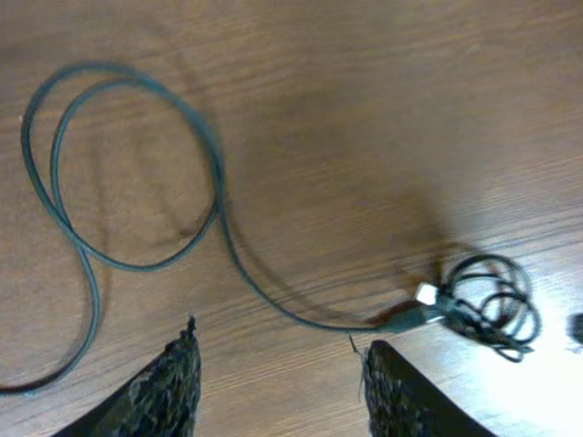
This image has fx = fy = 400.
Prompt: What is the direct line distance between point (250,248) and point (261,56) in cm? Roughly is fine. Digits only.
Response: 13

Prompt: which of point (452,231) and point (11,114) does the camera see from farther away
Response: point (452,231)

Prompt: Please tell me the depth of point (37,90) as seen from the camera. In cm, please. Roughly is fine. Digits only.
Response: 25

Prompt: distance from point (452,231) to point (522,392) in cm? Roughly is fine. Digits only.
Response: 14

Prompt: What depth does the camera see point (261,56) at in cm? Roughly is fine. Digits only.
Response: 27

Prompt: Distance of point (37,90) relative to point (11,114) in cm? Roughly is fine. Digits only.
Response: 2

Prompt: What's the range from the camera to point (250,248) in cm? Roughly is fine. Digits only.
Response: 27

